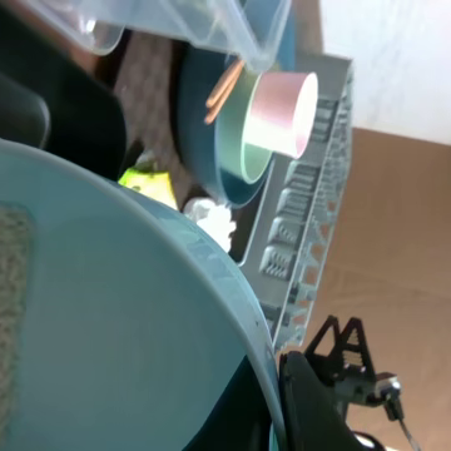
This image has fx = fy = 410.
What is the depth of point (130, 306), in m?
0.127
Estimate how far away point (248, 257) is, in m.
0.528
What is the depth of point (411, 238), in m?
1.075
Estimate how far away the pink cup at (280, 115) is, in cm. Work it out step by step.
Physical span ≈ 6.9 cm
Edges: (271, 151), (293, 72)
Span in pixels = √((293 - 271)² + (151 - 72)²) = 82 px
Depth = focal length × physical span / span in pixels = 410 × 6.9 / 82 = 34.5 cm
